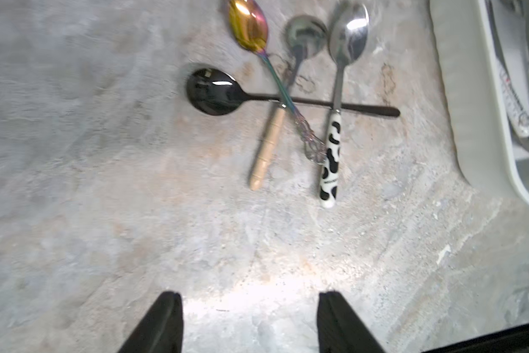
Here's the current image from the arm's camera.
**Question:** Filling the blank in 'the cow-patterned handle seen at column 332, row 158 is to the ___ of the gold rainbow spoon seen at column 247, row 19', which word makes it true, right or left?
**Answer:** right

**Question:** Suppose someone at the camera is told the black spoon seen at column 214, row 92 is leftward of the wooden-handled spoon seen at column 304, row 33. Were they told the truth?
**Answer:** yes

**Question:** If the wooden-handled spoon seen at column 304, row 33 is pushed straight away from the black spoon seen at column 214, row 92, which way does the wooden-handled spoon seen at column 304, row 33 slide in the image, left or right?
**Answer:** right

